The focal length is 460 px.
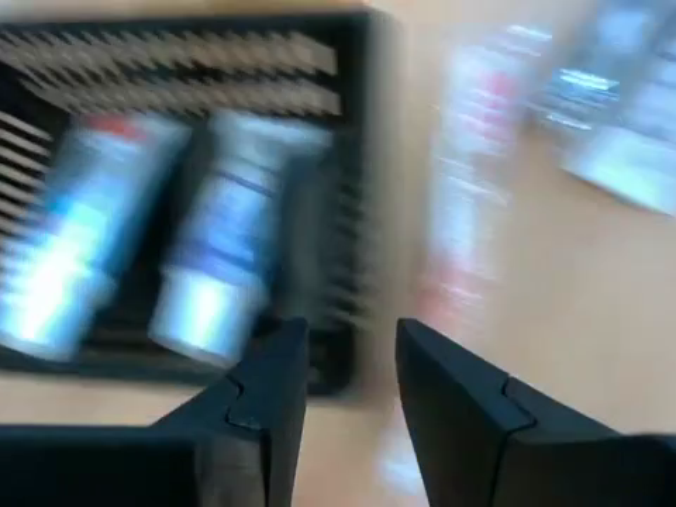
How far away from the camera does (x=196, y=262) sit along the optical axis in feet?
0.45

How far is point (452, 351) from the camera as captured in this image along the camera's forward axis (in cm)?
8.7

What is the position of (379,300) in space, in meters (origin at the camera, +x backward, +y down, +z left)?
(-0.177, 0.018, -0.016)

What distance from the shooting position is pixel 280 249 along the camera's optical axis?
7.06 inches

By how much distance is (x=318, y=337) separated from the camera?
173 mm

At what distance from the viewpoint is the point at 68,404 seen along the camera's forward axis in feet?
0.59

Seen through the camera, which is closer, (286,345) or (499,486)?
(499,486)

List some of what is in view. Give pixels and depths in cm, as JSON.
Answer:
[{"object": "black basket", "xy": [135, 69], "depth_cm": 15.6}]

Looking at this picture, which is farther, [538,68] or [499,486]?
[538,68]

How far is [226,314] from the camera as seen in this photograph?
0.432 ft

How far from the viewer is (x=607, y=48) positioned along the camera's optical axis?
176 mm

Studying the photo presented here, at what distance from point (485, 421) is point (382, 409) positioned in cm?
11.4

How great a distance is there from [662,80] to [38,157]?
0.788 feet

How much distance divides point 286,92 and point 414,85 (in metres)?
0.05

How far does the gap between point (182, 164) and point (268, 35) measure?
6.9cm

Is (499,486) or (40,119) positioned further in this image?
(40,119)

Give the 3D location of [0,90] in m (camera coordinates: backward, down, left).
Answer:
(-0.163, -0.061, 0.127)

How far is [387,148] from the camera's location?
0.18m
